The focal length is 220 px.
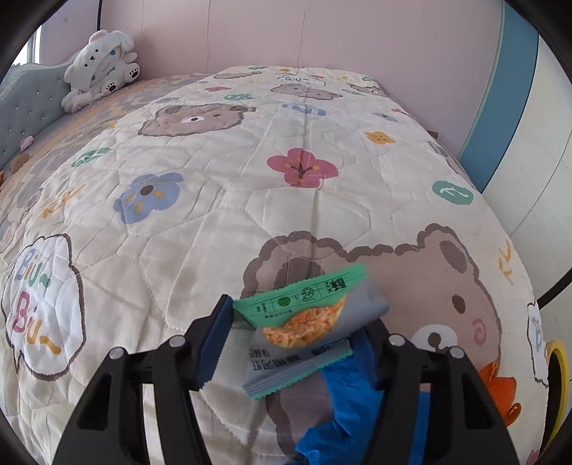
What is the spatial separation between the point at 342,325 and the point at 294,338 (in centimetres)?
2.0

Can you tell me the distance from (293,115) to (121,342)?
1.440 ft

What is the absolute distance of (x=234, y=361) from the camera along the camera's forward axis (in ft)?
0.349

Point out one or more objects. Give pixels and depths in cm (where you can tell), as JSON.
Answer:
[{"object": "plush toy", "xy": [100, 75]}, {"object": "bed quilt", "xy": [250, 200], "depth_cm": 19.5}]

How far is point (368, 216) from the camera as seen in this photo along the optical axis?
200mm

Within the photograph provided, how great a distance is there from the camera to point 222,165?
0.233m

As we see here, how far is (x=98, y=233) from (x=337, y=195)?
24.3 centimetres

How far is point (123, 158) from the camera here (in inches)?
9.60

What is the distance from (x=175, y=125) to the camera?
320 mm

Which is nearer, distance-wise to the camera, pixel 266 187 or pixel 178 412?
pixel 178 412

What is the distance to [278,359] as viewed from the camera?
8.4 cm

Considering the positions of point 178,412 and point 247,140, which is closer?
point 178,412

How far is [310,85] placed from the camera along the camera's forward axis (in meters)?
0.675

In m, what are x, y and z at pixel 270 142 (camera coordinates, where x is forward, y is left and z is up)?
(0.285, 0.022, 0.142)

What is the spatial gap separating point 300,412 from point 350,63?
56.81 inches

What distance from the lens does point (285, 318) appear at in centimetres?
9.5

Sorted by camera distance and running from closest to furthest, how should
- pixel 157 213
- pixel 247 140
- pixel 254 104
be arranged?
1. pixel 157 213
2. pixel 247 140
3. pixel 254 104

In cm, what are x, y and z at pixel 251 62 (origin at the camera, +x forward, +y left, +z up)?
(100.1, 21.3, 111.8)
